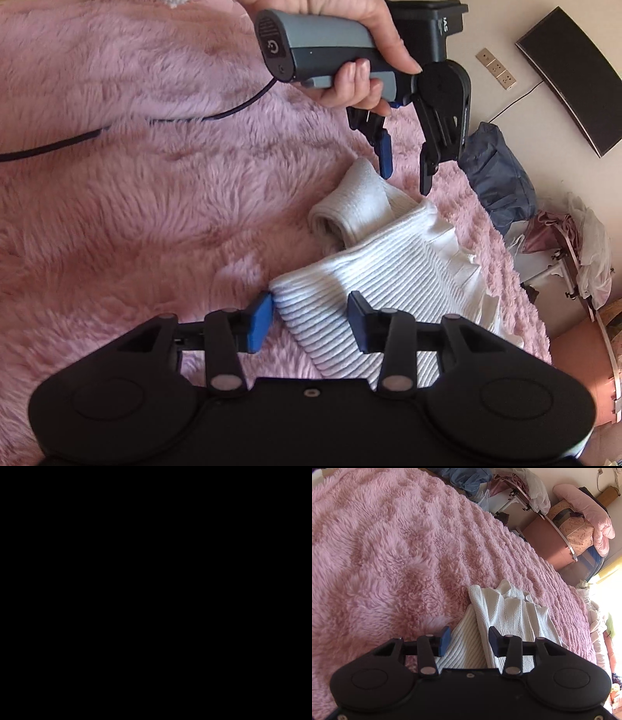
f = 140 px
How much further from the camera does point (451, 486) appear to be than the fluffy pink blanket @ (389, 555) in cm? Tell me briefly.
Something like 73.2 centimeters.
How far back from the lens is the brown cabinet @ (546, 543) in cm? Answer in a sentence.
The brown cabinet @ (546, 543) sits about 124.7 centimeters away.
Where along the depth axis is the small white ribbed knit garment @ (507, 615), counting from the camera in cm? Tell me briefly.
Somewhere near 26.2 centimeters.
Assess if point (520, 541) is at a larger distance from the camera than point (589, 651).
no
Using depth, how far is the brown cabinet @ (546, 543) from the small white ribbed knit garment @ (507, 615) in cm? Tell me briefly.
About 131.7 centimeters, straight-line.
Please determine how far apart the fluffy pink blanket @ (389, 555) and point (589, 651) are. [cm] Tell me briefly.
Just about 134.8 centimeters.
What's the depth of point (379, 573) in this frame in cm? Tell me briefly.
12.8 centimeters, roughly.
